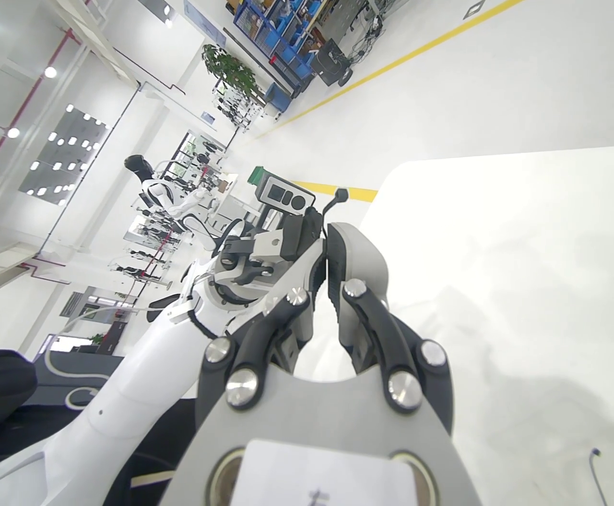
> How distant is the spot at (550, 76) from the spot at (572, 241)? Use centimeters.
Straight line: 137.0 centimeters.
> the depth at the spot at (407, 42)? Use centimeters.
That's 222.9 centimeters.
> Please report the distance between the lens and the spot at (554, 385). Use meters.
The spot at (554, 385) sits about 0.206 meters away.
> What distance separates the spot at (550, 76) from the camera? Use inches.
Depth: 40.5 inches.
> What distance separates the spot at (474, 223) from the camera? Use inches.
12.9 inches.
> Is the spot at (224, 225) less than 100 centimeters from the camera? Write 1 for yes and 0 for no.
0
